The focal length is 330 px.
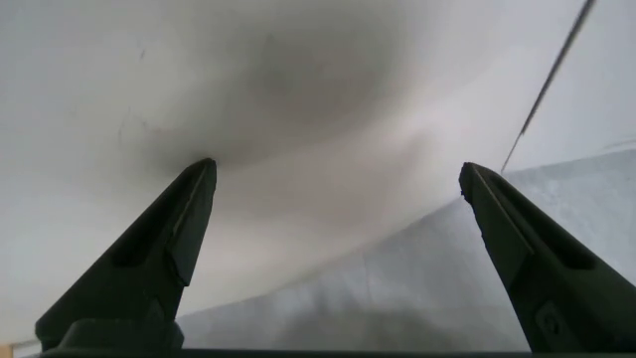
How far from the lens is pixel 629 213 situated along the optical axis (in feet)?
1.603

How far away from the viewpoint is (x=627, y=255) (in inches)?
19.01

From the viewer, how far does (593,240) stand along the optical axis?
50.1cm

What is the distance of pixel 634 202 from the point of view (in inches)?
19.29
